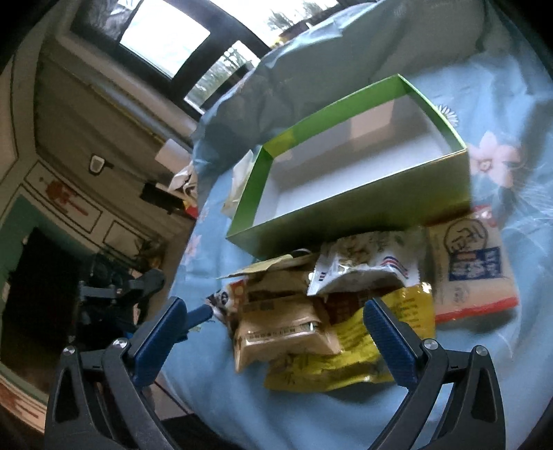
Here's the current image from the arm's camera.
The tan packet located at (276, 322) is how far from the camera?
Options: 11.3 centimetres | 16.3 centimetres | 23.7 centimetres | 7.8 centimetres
16.3 centimetres
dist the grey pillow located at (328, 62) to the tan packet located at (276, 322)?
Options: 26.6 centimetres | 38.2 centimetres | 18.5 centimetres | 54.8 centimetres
54.8 centimetres
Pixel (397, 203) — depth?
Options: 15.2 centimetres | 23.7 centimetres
15.2 centimetres
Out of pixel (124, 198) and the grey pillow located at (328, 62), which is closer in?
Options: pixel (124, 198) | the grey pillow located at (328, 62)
the grey pillow located at (328, 62)
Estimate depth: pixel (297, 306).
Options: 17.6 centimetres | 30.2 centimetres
17.6 centimetres
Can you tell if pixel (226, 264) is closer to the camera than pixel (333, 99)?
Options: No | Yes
Yes
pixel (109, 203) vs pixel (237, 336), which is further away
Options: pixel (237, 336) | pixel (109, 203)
pixel (109, 203)
